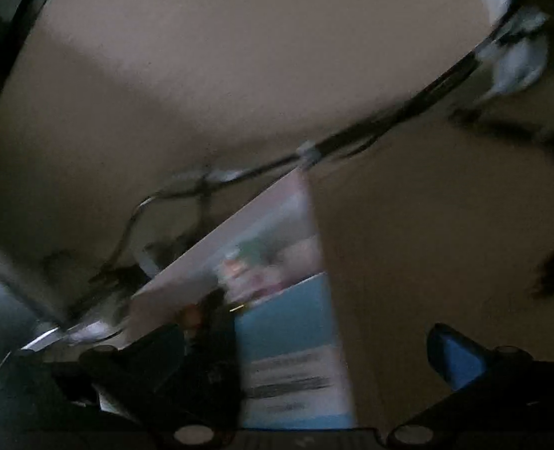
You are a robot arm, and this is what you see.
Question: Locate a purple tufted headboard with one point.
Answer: not in the image

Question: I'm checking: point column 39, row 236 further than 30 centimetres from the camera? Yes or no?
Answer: yes

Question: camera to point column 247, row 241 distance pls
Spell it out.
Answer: twenty-seven centimetres

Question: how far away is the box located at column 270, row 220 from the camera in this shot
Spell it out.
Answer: twenty-six centimetres

